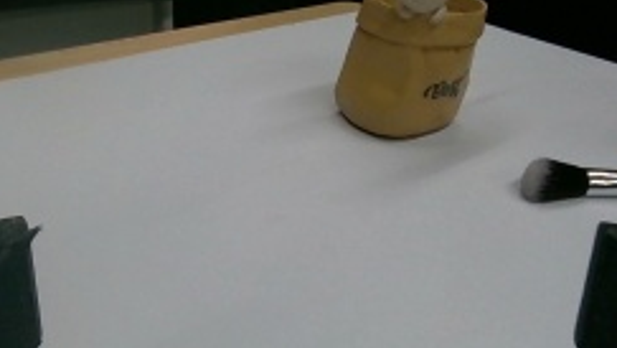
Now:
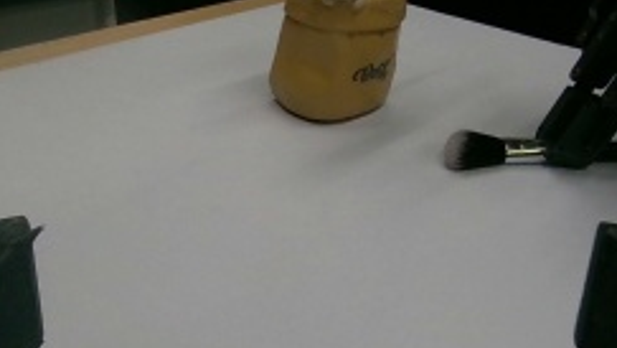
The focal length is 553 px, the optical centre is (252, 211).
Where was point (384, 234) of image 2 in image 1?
[452, 261]
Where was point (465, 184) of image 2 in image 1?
[540, 212]
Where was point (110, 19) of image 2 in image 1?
[167, 21]
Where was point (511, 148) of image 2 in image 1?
[593, 179]
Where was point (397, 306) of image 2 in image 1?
[465, 340]
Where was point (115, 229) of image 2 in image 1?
[173, 236]
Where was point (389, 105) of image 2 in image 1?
[459, 123]
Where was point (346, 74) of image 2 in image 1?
[417, 90]
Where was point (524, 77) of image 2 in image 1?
[602, 102]
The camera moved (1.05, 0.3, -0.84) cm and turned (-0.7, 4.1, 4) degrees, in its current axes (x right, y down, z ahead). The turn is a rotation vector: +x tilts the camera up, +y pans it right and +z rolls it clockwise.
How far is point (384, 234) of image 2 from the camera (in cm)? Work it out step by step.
In image 1: (452, 261)
Lens distortion: small
With the camera's turn undone = (452, 261) rotated by (0.7, -4.1, -4) degrees = (411, 241)
Shift in x = 411 - 384 = 27 px
Pixels from centre = 411 - 252 = 159 px
Depth = (focal length · move right - pixels from centre · move ahead) / shift = (553 · 1.05 - 159 · (-0.84)) / 27 = (580.65 - (-133.56)) / 27 = 714.21 / 27 = 26.5 cm
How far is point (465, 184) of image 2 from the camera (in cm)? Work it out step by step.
In image 1: (540, 212)
Lens distortion: small
With the camera's turn undone = (540, 212) rotated by (0.7, -4.1, -4) degrees = (491, 187)
Shift in x = 491 - 465 = 26 px
Pixels from centre = 491 - 252 = 239 px
Depth = (focal length · move right - pixels from centre · move ahead) / shift = (553 · 1.05 - 239 · (-0.84)) / 26 = (580.65 - (-200.76)) / 26 = 781.41 / 26 = 30.1 cm
